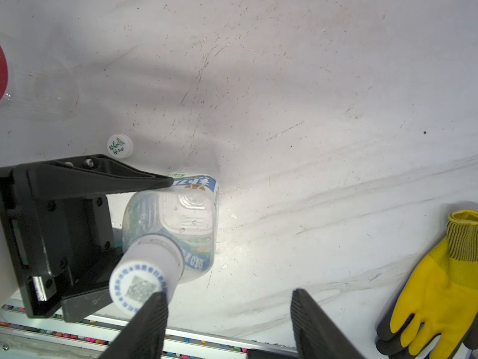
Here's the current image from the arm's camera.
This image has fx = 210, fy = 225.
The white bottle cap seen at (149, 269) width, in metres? ~0.030 m
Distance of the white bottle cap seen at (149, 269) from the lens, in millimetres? ~99 mm
